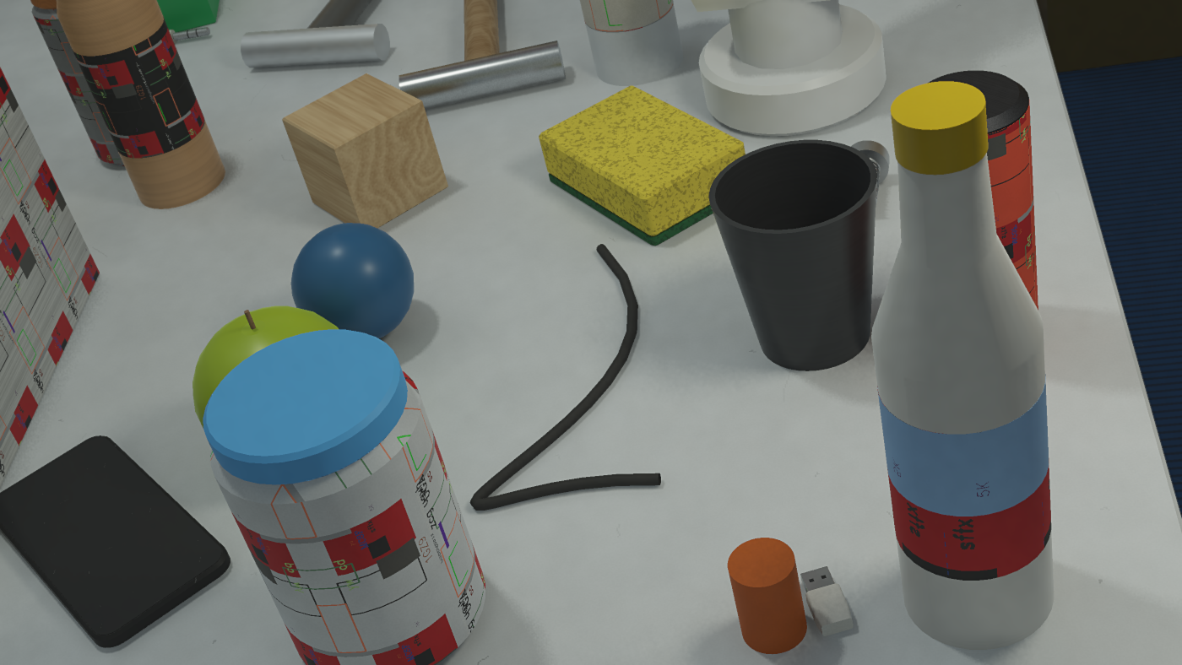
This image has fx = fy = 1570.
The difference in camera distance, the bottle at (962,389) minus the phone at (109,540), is -23.0 cm.
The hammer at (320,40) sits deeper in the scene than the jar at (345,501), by 54.5 cm.
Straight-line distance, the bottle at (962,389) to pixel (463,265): 42.9 cm.
